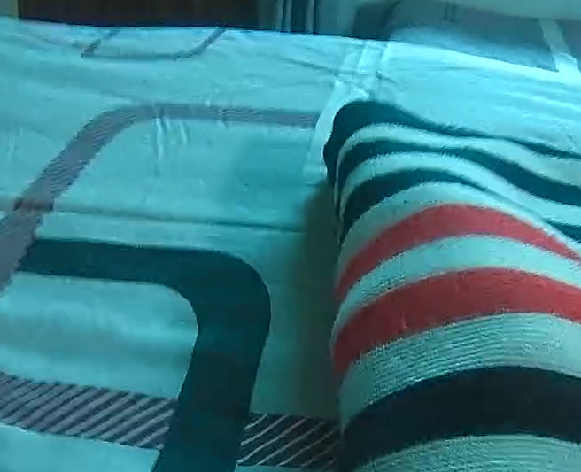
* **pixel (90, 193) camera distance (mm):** 348
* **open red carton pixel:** No open red carton in this image
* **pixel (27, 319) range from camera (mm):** 272
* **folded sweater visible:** Yes
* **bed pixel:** (5, 365)
